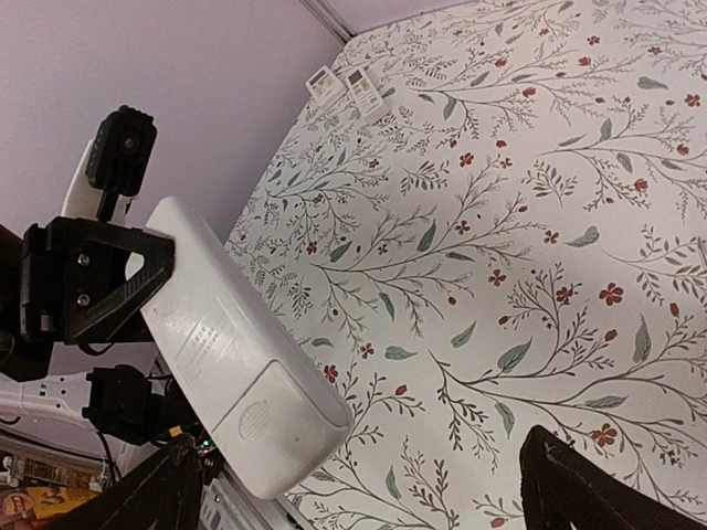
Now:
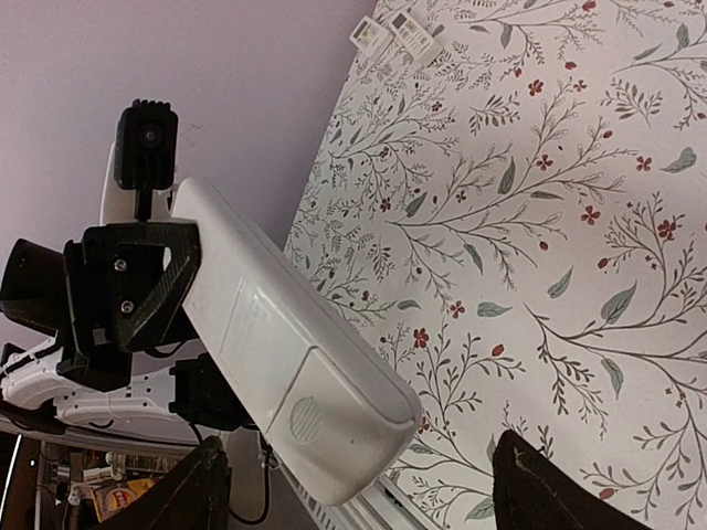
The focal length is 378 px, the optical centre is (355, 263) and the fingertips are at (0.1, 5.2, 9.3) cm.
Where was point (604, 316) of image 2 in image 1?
[501, 366]
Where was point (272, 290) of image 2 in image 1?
[242, 310]
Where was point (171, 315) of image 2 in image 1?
[127, 316]
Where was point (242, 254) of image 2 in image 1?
[217, 275]
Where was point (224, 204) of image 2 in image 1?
[205, 228]
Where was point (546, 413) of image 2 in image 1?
[442, 448]
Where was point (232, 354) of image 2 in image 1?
[189, 360]
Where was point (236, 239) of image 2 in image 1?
[213, 261]
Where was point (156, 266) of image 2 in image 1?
[117, 268]
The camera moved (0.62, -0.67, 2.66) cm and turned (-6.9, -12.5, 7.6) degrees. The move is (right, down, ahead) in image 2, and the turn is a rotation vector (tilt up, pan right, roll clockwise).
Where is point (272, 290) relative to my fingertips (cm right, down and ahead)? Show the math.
Same point in image 1: (242, 310)
Lens distortion: too large to triangulate
Estimated depth ≈ 10.8 cm
Right of the camera = (x − centre x) × depth ÷ focal length = (272 − 355) × 10.8 ÷ 378 = -2.4 cm
Down from the camera = (y − centre y) × depth ÷ focal length = (290 − 263) × 10.8 ÷ 378 = 0.8 cm
From the fingertips = (right, down, depth) − fingertips = (-2.4, 0.8, 10.8) − (0.1, 5.2, 9.3) = (-2.5, -4.4, 1.5) cm
Between the fingers? no
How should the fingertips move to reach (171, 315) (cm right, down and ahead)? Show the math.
Same point in image 1: (127, 316)
Lens distortion: too large to triangulate
Estimated depth ≈ 15.2 cm
Right of the camera ≈ -8.1 cm
Down from the camera ≈ 2.3 cm
From the fingertips = (right, down, depth) − fingertips = (-8.1, 2.3, 15.2) − (0.1, 5.2, 9.3) = (-8.2, -2.9, 5.9) cm
Between the fingers? no
